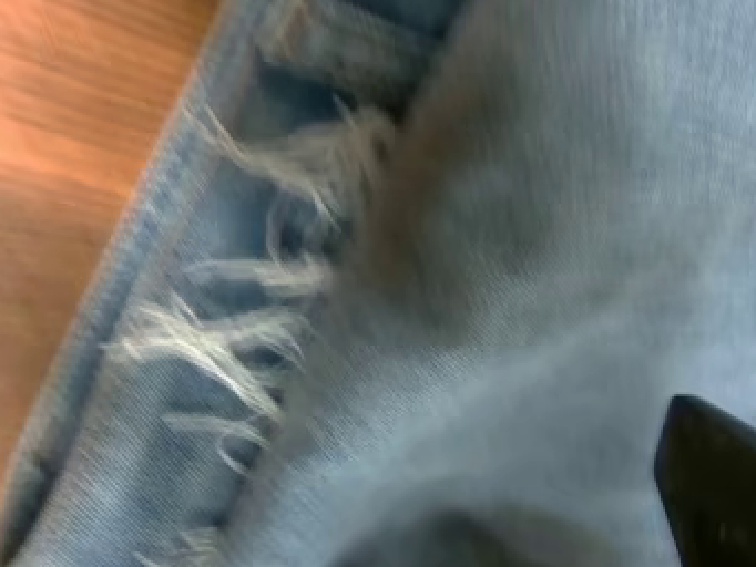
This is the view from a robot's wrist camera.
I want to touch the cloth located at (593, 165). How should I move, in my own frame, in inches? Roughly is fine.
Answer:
Go 2 inches to the right, 0 inches up and 3 inches forward.
